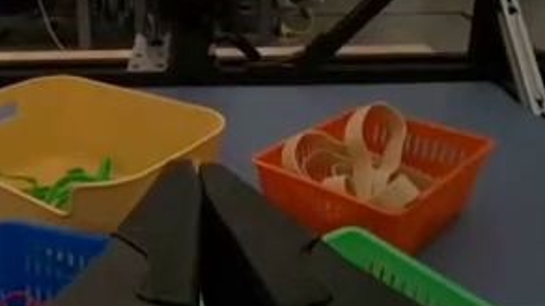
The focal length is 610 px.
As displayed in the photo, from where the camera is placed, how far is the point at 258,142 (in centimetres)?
60.1

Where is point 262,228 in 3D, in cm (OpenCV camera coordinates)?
(-0.2, 1.0, 8.1)

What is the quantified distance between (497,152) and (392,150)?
0.142 meters

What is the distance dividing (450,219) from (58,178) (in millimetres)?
311

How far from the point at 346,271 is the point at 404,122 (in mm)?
450

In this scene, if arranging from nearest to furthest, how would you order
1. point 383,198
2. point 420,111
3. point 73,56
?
point 383,198 → point 420,111 → point 73,56

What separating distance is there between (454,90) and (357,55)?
128 mm

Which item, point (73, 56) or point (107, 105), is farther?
point (73, 56)

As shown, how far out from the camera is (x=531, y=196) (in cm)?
52.7

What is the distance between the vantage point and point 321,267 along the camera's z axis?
7.2cm

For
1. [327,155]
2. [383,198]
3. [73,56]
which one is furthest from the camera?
[73,56]

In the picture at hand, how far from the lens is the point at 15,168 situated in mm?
499

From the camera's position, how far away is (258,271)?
7.2 centimetres

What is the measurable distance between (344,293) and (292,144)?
388 millimetres

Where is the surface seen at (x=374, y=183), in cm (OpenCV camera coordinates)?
(7.2, 2.1, 47.7)

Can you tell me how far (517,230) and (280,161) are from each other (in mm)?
176

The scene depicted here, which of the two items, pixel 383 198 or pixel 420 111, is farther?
pixel 420 111

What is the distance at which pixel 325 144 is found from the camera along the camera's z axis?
47.6 cm

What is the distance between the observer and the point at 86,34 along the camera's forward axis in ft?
9.795

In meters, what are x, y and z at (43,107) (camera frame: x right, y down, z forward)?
(-0.202, -0.039, 0.509)

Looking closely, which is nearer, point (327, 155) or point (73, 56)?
point (327, 155)

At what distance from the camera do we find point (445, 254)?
446mm

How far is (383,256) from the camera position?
13.34 inches
